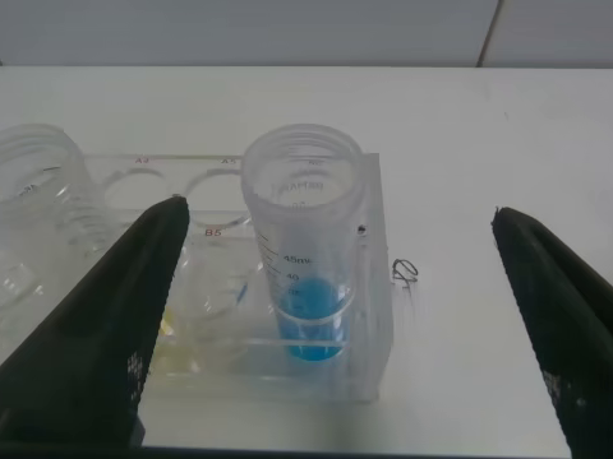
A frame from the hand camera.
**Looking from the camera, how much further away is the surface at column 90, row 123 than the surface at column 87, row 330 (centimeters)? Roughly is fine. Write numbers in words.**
Twenty-three centimetres

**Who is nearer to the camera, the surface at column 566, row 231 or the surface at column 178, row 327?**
The surface at column 178, row 327

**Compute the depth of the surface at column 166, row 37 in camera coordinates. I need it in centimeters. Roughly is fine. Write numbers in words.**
Thirty-three centimetres

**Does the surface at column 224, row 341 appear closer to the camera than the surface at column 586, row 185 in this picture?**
Yes

